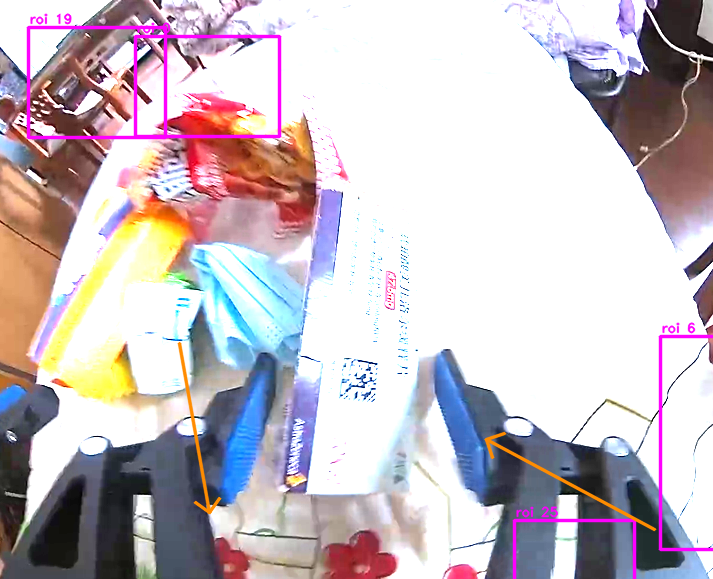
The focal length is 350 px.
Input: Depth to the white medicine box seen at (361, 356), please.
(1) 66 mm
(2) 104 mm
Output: (2) 104 mm
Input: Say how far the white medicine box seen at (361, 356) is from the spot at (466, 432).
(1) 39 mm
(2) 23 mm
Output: (1) 39 mm
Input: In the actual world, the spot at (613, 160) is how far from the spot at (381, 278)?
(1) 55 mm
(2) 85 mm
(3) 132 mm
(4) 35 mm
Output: (3) 132 mm
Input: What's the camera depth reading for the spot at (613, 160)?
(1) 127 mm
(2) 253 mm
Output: (1) 127 mm
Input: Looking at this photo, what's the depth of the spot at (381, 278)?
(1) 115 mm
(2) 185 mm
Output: (1) 115 mm
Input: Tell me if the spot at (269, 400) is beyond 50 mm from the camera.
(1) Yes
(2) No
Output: (1) Yes
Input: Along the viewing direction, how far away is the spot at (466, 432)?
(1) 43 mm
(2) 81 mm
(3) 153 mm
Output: (2) 81 mm
